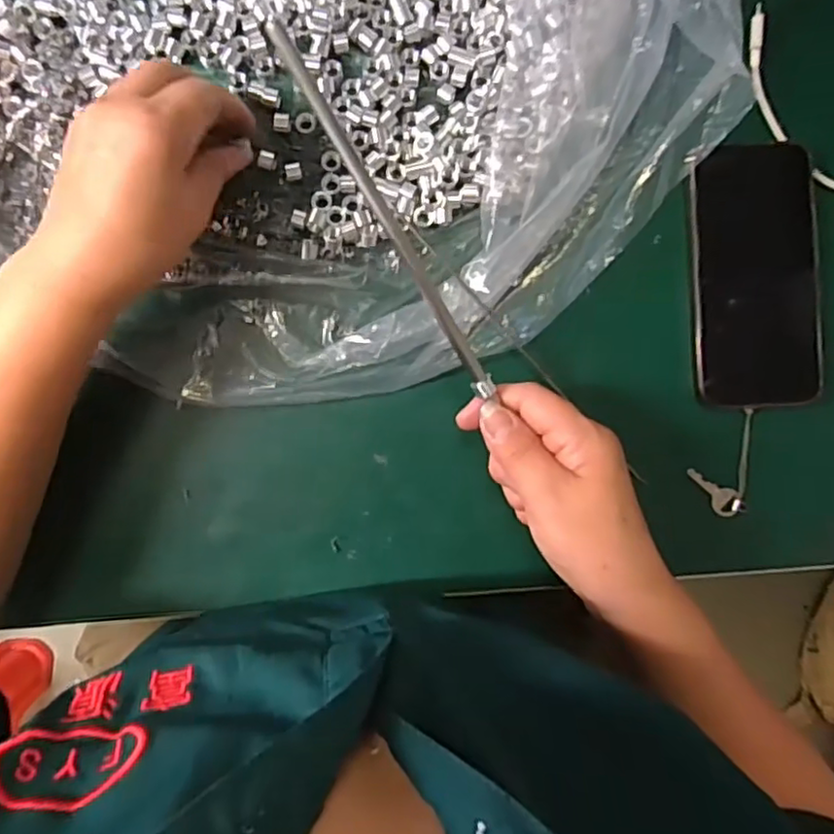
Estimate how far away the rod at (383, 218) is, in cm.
30.8
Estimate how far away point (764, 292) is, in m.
0.385
